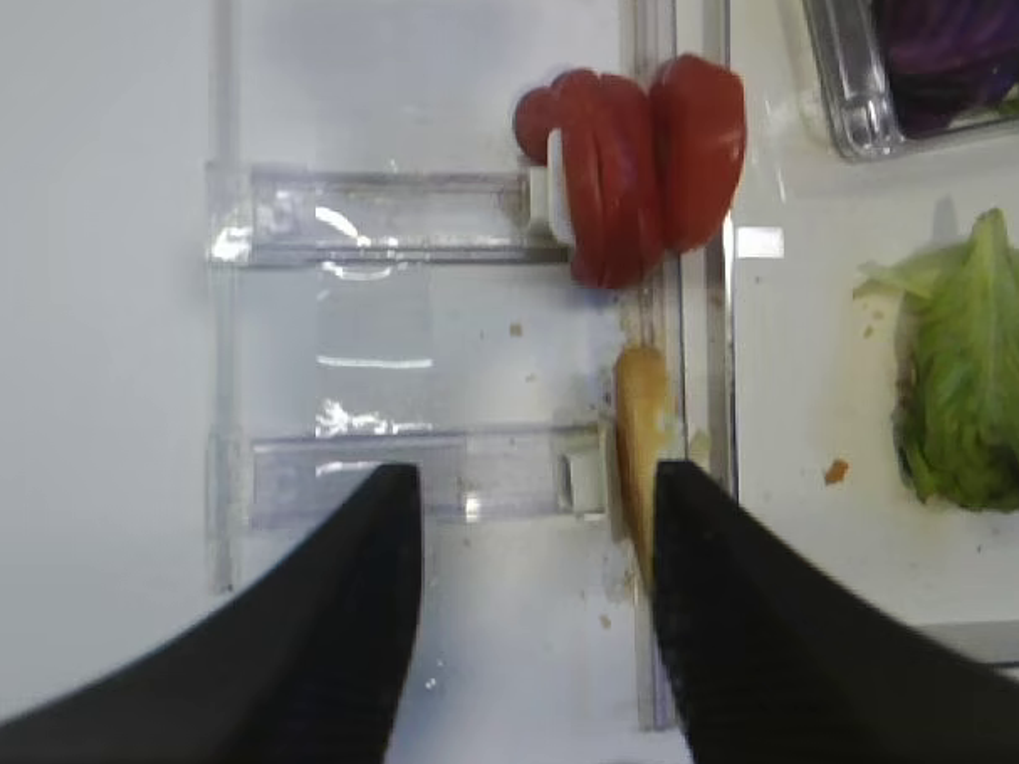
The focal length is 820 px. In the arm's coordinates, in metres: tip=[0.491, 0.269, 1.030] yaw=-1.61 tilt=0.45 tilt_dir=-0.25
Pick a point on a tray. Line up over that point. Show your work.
Tray: at (799, 523)
Where the gripper would land: (476, 437)
Error right in the image ≈ 0.132 m
Error up in the image ≈ -0.036 m
Image right, in the arm's axes = (cos(yaw), sin(yaw)) = (cos(-1.61), sin(-1.61)) = (-0.039, -0.999)
Image up, in the arm's axes = (-sin(yaw), cos(yaw)) = (0.999, -0.039)
Move = error right · image right + error up · image up = 0.132 · (-0.039, -0.999) + (-0.036) · (0.999, -0.039) = (-0.041, -0.130) m
New position = tip + move = (0.491, 0.269) + (-0.041, -0.130) = (0.450, 0.139) m
Distance to move = √((-0.041)² + (-0.130)²) = 0.136 m
Lined up before the move (within 0.02 m)? 0.136 ≥ 0.02, so no
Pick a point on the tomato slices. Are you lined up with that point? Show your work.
Tomato slices: at (640, 168)
Where the gripper would land: (476, 437)
Error right in the image ≈ 0.053 m
Error up in the image ≈ 0.095 m
Image right, in the arm's axes = (cos(yaw), sin(yaw)) = (cos(-1.61), sin(-1.61)) = (-0.039, -0.999)
Image up, in the arm's axes = (-sin(yaw), cos(yaw)) = (0.999, -0.039)
Move = error right · image right + error up · image up = 0.053 · (-0.039, -0.999) + 0.095 · (0.999, -0.039) = (0.093, -0.057) m
New position = tip + move = (0.491, 0.269) + (0.093, -0.057) = (0.584, 0.212) m
Distance to move = √(0.093² + (-0.057)²) = 0.109 m
Lined up (within 0.02 m)? 0.109 ≥ 0.02, so no
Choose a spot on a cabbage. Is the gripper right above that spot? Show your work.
Cabbage: at (951, 17)
Where the gripper would land: (476, 437)
Error right in the image ≈ 0.183 m
Error up in the image ≈ 0.163 m
Image right, in the arm's axes = (cos(yaw), sin(yaw)) = (cos(-1.61), sin(-1.61)) = (-0.039, -0.999)
Image up, in the arm's axes = (-sin(yaw), cos(yaw)) = (0.999, -0.039)
Move = error right · image right + error up · image up = 0.183 · (-0.039, -0.999) + 0.163 · (0.999, -0.039) = (0.156, -0.189) m
New position = tip + move = (0.491, 0.269) + (0.156, -0.189) = (0.647, 0.080) m
Distance to move = √(0.156² + (-0.189)²) = 0.245 m
Lined up (within 0.02 m)? 0.245 ≥ 0.02, so no
